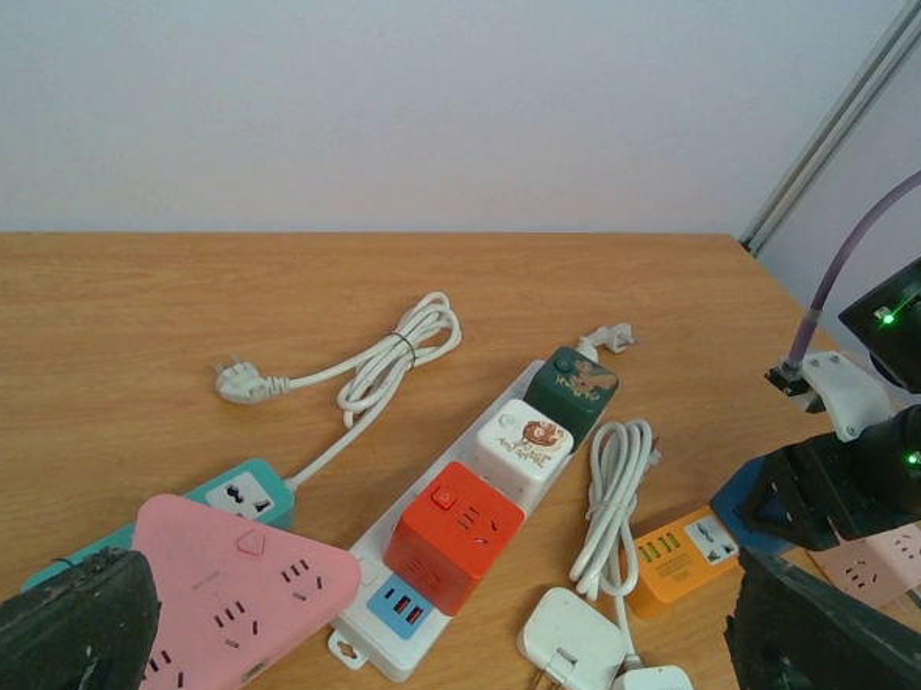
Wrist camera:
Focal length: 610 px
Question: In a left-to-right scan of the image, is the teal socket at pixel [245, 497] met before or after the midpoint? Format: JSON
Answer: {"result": "before"}

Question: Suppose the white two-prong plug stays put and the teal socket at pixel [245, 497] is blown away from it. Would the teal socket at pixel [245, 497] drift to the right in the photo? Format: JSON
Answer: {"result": "no"}

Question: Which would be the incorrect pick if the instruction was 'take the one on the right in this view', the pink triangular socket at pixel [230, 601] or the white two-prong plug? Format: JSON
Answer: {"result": "the pink triangular socket"}

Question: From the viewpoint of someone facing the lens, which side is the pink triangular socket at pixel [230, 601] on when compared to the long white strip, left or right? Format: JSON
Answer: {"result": "right"}

